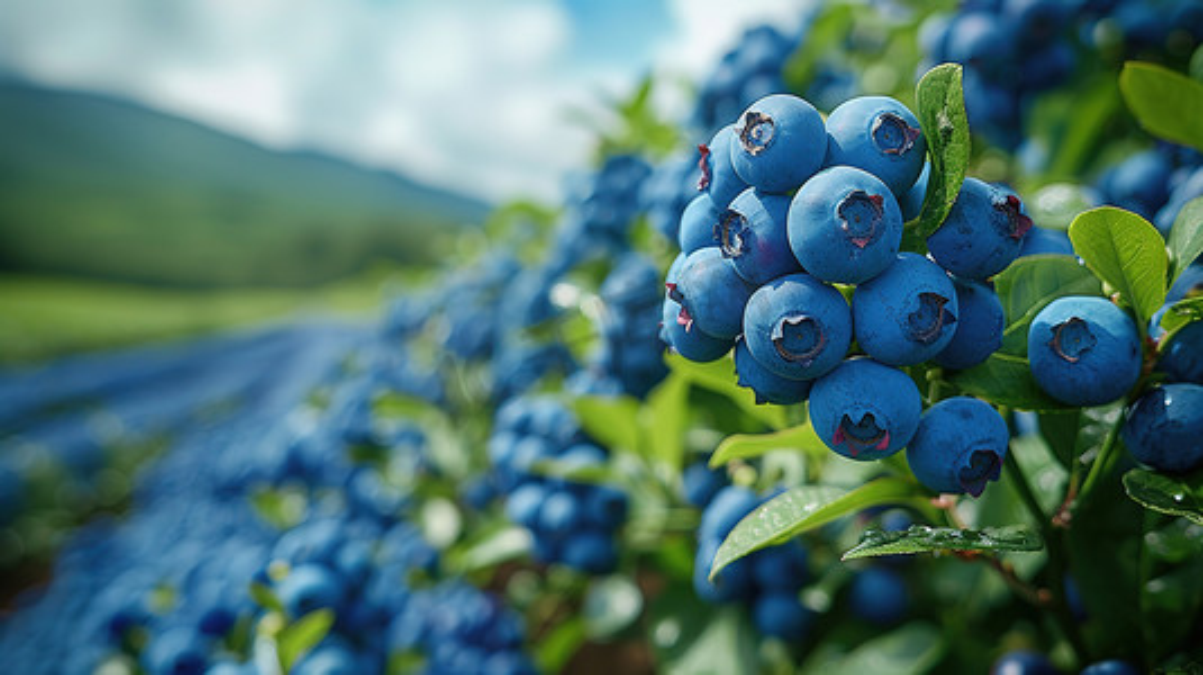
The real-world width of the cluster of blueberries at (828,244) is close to 4.5 centimeters.
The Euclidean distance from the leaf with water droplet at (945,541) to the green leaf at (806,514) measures 2.5 centimeters.
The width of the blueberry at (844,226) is 1.5 centimeters.
